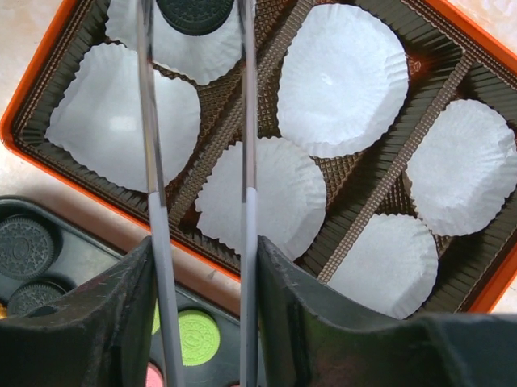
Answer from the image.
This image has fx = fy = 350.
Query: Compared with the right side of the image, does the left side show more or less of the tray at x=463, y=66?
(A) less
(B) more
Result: A
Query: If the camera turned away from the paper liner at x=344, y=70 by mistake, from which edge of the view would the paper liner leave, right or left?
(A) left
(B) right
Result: B
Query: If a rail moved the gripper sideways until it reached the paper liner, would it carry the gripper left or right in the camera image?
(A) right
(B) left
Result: A
